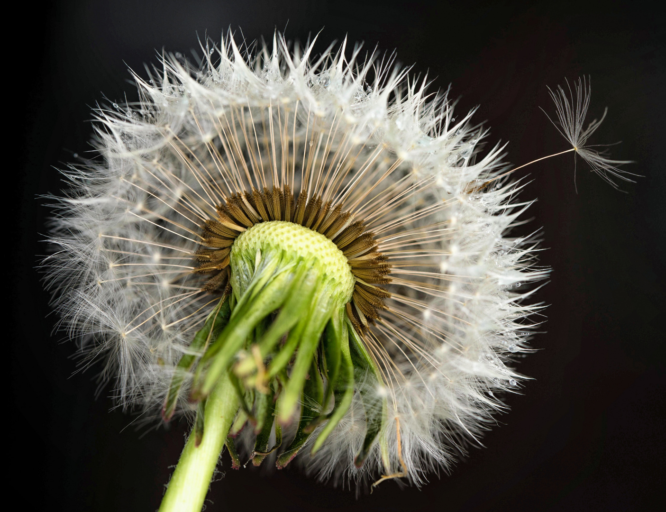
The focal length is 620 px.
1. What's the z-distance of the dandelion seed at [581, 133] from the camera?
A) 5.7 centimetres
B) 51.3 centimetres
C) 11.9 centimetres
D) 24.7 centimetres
A
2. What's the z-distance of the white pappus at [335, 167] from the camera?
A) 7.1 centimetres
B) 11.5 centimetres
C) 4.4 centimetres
C
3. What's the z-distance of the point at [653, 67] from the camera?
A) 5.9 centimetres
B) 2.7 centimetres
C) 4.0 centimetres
A
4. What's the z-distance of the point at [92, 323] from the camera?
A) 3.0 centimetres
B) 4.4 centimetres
B
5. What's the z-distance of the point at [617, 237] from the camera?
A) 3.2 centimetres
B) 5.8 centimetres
B
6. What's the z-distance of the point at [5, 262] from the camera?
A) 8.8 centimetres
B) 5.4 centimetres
B
